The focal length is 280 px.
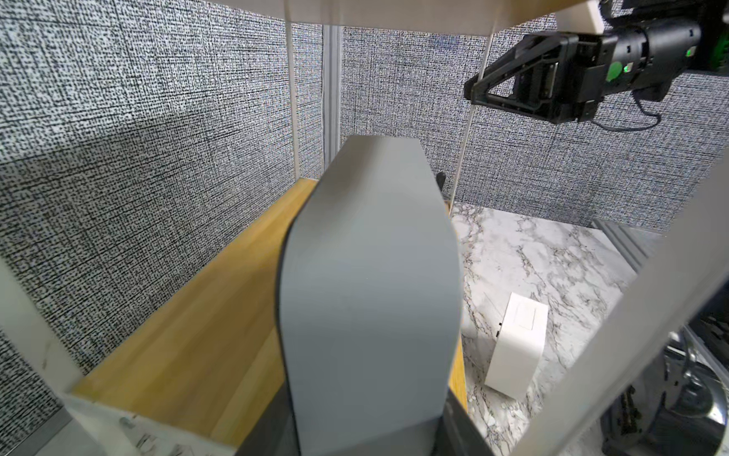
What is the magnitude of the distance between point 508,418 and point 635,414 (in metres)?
0.111

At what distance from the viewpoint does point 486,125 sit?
0.706 meters

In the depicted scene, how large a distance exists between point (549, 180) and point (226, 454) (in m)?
0.826

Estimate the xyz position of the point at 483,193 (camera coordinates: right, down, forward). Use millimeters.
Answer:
(328, -87, 778)

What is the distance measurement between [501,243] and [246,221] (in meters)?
0.524

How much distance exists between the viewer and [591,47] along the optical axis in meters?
0.247

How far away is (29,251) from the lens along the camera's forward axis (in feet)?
0.821

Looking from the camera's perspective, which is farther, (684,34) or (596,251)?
(596,251)

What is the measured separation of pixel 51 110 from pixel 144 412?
0.941 feet

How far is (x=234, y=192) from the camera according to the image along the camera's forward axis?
0.500 metres

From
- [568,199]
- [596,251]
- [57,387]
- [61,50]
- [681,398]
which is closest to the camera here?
[57,387]

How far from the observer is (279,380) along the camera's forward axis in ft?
0.466

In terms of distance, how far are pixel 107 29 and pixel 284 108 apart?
1.103ft

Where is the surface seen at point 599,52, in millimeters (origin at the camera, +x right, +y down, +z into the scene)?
(199, -139, 242)

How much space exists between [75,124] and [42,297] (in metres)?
0.160

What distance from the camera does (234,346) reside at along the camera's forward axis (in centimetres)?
15.7

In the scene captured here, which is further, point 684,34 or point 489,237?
point 489,237

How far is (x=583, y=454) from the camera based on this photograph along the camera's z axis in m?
0.277

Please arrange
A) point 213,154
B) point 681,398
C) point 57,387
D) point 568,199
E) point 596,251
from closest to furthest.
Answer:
point 57,387
point 681,398
point 213,154
point 596,251
point 568,199

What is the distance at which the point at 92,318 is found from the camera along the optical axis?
1.005 feet

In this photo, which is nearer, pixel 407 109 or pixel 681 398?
pixel 681 398

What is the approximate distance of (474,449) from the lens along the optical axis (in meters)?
0.062

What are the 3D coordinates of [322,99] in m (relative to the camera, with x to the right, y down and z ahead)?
(-0.114, -0.326, 0.764)
